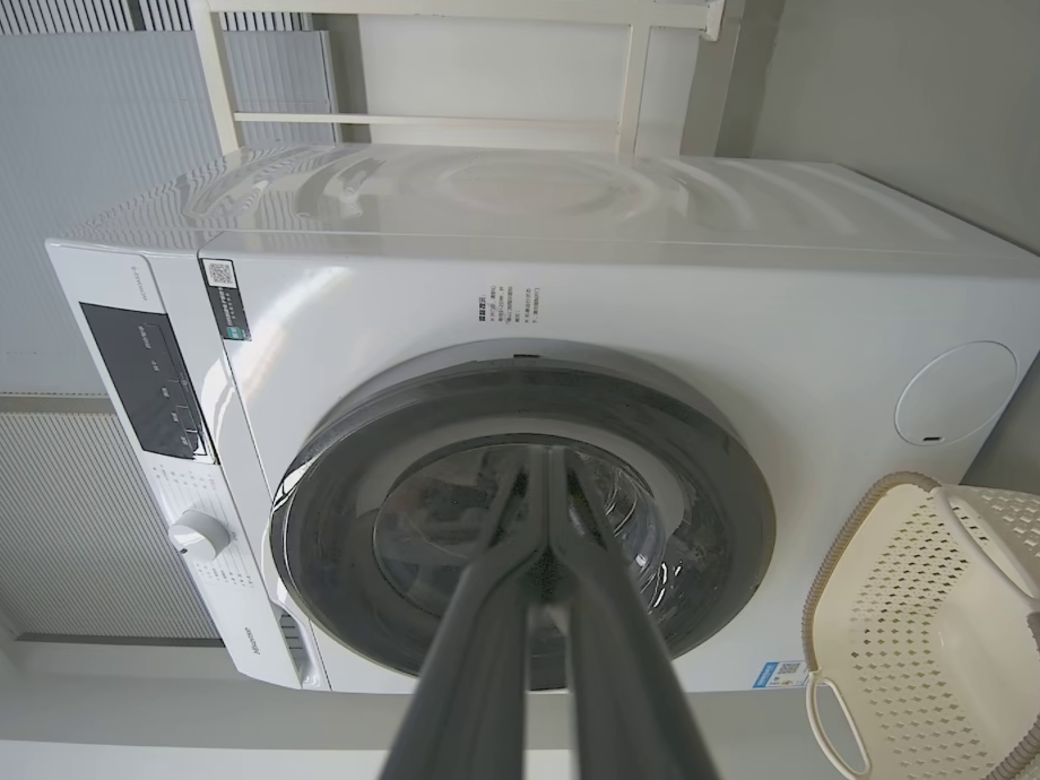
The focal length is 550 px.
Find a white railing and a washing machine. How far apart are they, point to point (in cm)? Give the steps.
White railing: at (639, 13), depth ≈ 95.3 cm
Washing machine: at (378, 314), depth ≈ 42.0 cm
Gap in the image plane ≈ 66.1 cm
Depth gap = 95.3 - 42.0 = 53.3 cm
Straight-line distance = √(gap in the image plane² + depth gap²) = √(66.1² + 53.3²) = 84.9 cm
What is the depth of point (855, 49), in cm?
72.0
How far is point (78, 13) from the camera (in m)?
0.934
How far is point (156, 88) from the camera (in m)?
1.007
